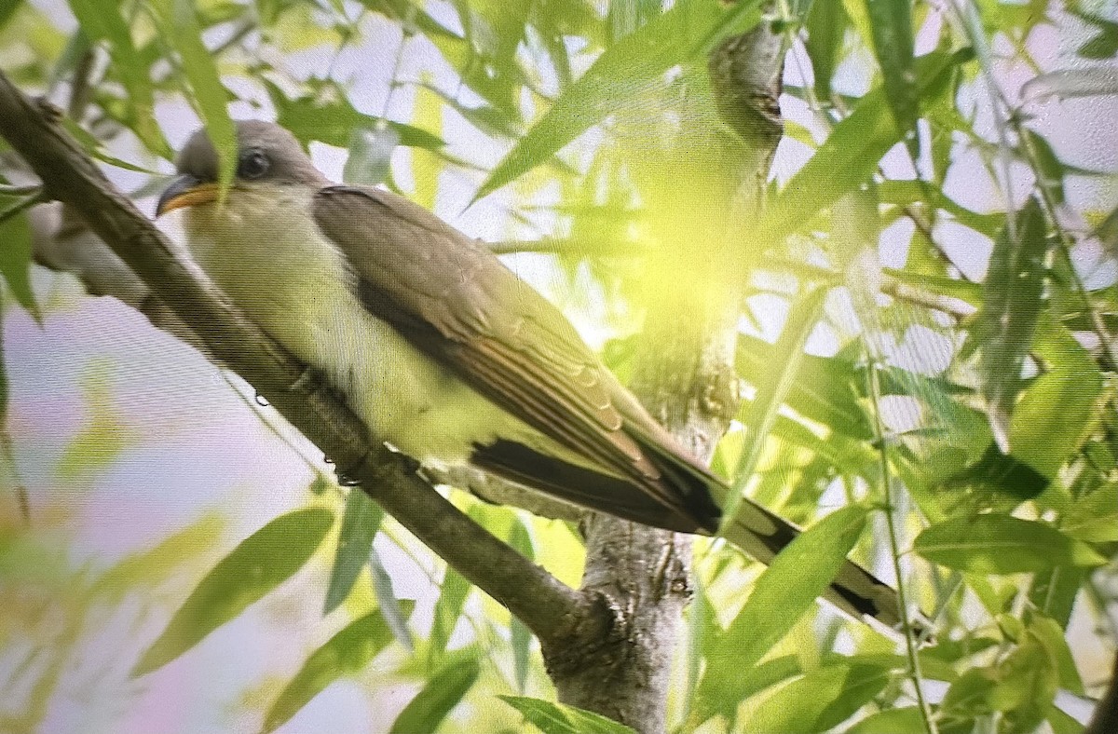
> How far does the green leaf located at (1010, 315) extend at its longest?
79 millimeters
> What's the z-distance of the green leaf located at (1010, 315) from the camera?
466 millimeters
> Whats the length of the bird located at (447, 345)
272 millimeters
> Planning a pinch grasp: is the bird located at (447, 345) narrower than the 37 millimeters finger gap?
no
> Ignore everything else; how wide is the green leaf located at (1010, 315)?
18 millimeters
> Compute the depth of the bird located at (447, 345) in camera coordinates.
479 millimeters
